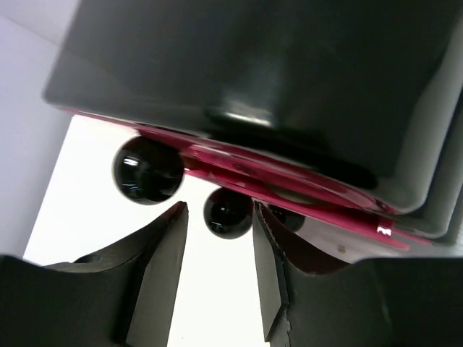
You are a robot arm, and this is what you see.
Q: how far are the fingertips from the glossy black knob near (148, 166)? [centimetres] Leave out the unit.
5.1
